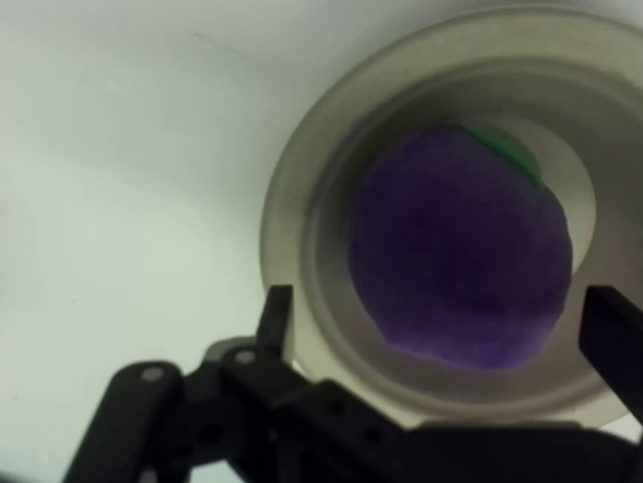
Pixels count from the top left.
What is the true 3D distance from the purple toy fruit near (x=461, y=248) to the cream-white bowl near (x=639, y=171)?
=> 78 mm
What's the distance to the cream-white bowl near (x=639, y=171) from the camera position?
=> 182 mm
I'd like the distance from the camera to the purple toy fruit near (x=461, y=248).
=> 156 mm
So how far is point (x=405, y=226) from point (x=642, y=57)?
=> 83 mm
I need the actual distance from point (x=256, y=6) to point (x=550, y=72), not the on-screen one.
=> 101 mm
